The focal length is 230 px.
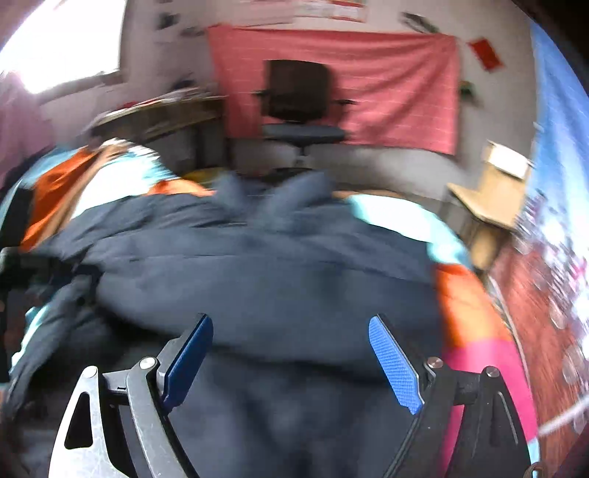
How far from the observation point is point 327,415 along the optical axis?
134mm

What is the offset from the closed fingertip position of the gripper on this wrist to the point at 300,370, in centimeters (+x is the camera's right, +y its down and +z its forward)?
(0.6, 5.4, 3.3)

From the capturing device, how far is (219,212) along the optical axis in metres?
0.352

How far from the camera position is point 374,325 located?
0.104 metres

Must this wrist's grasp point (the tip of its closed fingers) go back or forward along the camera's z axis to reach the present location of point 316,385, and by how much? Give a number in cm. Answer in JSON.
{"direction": "forward", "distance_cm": 2.4}

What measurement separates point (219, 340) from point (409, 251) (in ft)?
0.807

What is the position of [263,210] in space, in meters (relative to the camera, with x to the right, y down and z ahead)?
(-0.048, -0.076, 0.376)

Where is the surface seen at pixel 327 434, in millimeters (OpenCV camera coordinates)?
(26, 128, 123)

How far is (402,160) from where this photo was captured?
1581 mm

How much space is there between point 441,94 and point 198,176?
186.1 cm

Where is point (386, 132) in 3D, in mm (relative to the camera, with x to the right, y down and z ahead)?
(730, -951, 1450)

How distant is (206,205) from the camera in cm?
35.7

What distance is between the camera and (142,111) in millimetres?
621

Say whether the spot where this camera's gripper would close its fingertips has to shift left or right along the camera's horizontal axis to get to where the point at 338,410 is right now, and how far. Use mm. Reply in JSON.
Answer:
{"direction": "right", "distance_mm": 33}

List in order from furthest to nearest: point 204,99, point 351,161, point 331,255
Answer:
point 351,161
point 204,99
point 331,255

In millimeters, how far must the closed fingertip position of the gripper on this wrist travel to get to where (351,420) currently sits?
97

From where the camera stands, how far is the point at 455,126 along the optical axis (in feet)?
3.964

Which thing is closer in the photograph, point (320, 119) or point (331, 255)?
point (331, 255)

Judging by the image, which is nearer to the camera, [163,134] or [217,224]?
[217,224]

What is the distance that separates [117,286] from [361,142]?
1767mm

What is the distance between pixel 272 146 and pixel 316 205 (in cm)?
155.6

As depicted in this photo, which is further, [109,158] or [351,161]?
[351,161]

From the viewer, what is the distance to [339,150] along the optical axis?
1637 mm

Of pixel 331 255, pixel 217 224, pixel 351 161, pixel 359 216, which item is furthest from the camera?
pixel 351 161

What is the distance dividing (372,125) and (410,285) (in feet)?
5.436

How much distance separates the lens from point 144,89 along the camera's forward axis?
0.883 m

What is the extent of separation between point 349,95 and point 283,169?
2.609 ft
